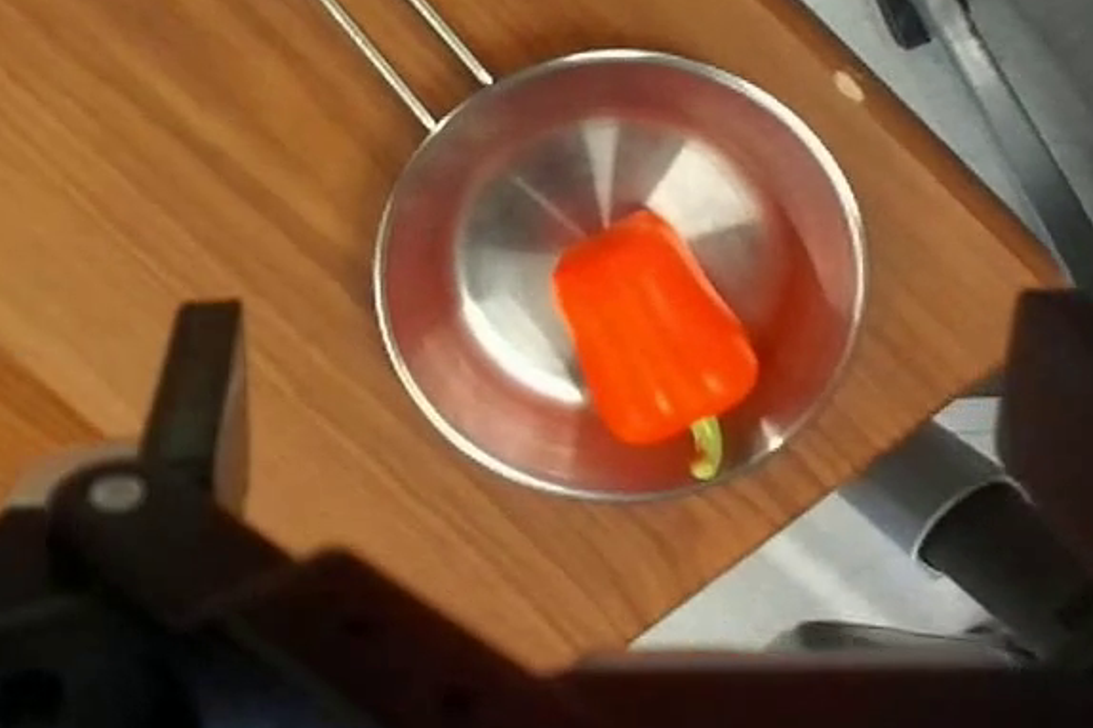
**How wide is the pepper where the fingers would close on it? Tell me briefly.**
Around 0.048 metres, I'd say.

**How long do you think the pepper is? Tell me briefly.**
Best guess, 0.074 metres.

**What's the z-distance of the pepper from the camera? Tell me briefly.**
Maybe 0.387 metres.

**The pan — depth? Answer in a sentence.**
That's 0.423 metres.

